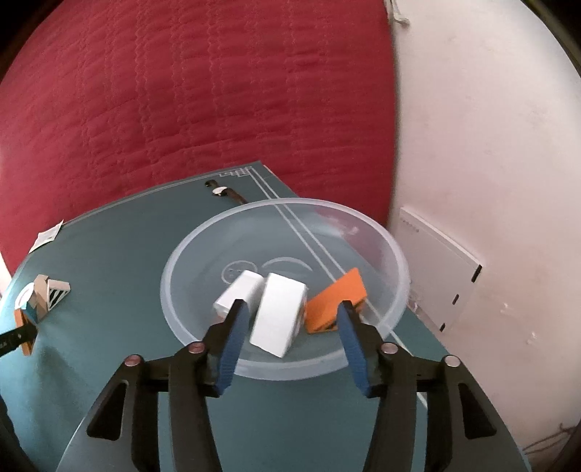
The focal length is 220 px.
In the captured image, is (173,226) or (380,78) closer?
(173,226)

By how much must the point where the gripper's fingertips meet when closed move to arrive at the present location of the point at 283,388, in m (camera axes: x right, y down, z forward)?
(-0.007, 0.062, 0.006)

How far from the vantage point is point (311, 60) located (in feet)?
1.520

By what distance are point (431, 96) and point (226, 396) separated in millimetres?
840

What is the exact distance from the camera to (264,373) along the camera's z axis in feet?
0.374

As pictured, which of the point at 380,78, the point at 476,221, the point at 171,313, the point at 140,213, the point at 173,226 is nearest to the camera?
the point at 171,313

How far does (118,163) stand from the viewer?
43.9 centimetres

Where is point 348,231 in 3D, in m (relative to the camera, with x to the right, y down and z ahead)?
(0.066, -0.019, 0.260)

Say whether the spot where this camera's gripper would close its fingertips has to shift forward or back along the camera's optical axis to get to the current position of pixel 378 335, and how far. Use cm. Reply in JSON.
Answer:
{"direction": "back", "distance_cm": 4.6}

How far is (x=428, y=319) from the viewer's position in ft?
2.458

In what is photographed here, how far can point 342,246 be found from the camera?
259 mm

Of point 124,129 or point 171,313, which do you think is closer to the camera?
point 171,313

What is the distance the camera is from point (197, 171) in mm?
539

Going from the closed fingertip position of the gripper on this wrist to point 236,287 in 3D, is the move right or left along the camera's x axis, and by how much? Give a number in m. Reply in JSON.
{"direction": "left", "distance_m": 0.045}

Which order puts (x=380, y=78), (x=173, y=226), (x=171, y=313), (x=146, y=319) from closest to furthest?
(x=171, y=313) < (x=146, y=319) < (x=173, y=226) < (x=380, y=78)

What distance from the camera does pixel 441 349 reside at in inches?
5.58

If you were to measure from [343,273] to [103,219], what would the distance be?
0.521 metres

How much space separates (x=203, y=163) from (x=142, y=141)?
18.6cm

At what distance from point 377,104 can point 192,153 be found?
0.595m

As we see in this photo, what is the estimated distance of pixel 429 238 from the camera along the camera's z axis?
0.687 m

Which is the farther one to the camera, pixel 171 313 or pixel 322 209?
pixel 322 209

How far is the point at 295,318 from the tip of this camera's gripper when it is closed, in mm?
30

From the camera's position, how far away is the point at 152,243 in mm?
288

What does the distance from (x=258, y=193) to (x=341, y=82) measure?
0.459m

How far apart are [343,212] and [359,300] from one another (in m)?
0.139

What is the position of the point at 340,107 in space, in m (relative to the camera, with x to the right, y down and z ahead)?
(0.142, -0.417, 0.567)

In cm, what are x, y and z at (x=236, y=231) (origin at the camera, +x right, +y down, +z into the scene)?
(-6.8, -1.9, 27.1)
